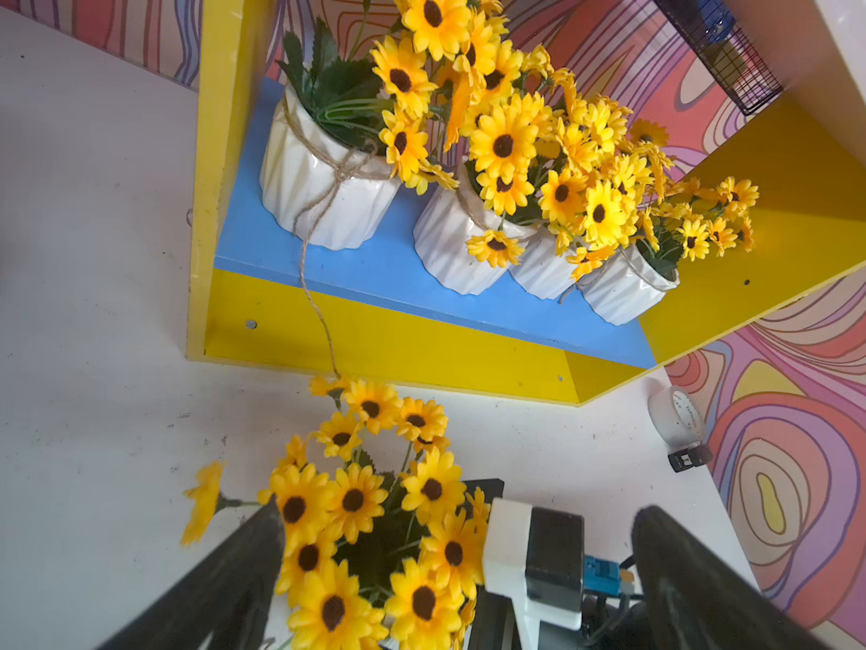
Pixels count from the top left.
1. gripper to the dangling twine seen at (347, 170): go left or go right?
With the gripper as reference, the dangling twine seen at (347, 170) sits to the left.
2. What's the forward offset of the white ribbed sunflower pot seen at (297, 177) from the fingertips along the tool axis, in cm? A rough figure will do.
The approach-axis offset between the TCP and the white ribbed sunflower pot seen at (297, 177) is 18 cm.
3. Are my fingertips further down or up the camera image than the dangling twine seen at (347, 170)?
The fingertips are further down in the camera image.
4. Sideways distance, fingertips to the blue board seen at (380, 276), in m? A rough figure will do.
For the fingers to line up with the blue board seen at (380, 276), the hand should shift 0.06 m to the left.
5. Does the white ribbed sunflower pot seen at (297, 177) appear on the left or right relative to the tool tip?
From the hand's current position, the white ribbed sunflower pot seen at (297, 177) is to the left.
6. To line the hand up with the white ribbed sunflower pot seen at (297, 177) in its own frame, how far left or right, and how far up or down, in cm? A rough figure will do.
To center the white ribbed sunflower pot seen at (297, 177) on the tool axis, the gripper moves 10 cm to the left and 6 cm up.
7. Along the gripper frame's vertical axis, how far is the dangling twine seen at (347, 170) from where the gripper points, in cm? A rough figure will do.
The up/down offset of the dangling twine seen at (347, 170) from the tool axis, in the gripper's frame, is 6 cm up.
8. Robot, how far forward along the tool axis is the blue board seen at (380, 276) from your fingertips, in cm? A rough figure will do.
Along the tool axis, the blue board seen at (380, 276) sits beyond the tool tip by 21 cm.
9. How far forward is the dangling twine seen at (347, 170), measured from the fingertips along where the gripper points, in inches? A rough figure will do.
The axial distance from the jaws to the dangling twine seen at (347, 170) is 7 in.
